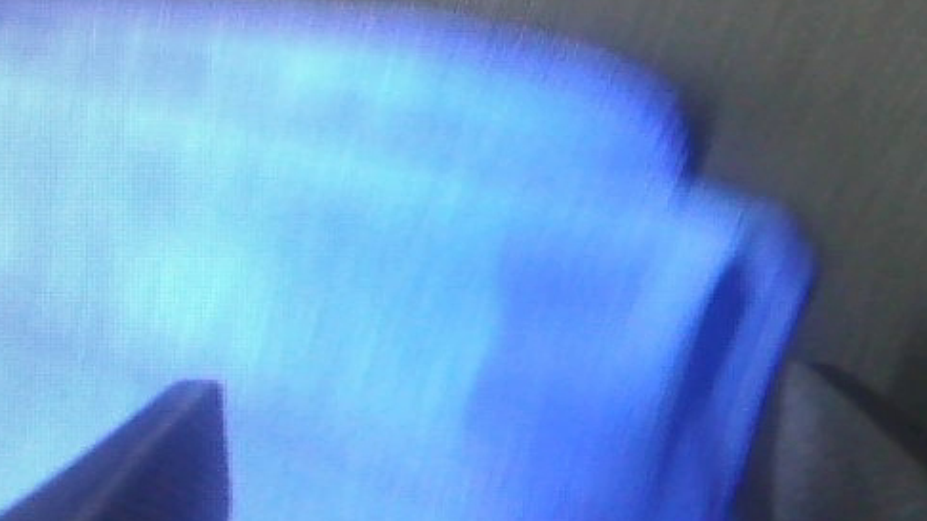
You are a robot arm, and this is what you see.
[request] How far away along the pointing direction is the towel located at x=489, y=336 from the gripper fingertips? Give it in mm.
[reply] approximately 44 millimeters
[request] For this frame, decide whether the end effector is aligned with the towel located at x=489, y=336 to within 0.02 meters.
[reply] yes
